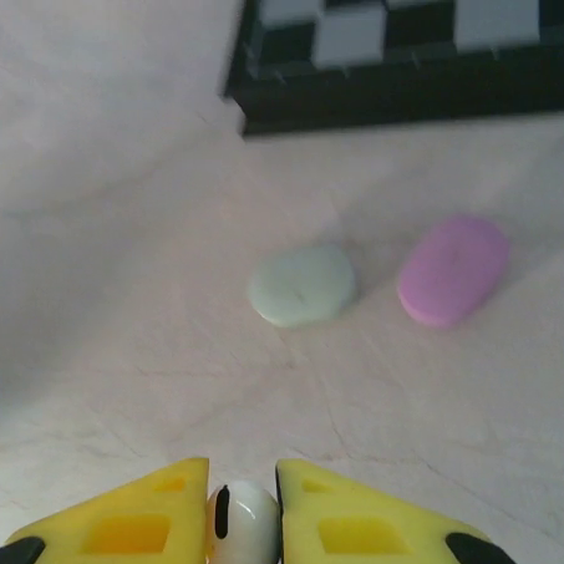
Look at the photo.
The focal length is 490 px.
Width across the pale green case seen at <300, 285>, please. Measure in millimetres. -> 42 mm
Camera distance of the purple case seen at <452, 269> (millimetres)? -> 242 mm
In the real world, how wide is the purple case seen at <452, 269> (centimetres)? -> 4.2 cm
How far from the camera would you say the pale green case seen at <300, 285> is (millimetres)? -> 266 mm
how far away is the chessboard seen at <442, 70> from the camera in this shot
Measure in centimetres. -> 26.7 cm
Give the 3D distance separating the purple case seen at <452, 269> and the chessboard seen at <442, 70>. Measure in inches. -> 4.5 in
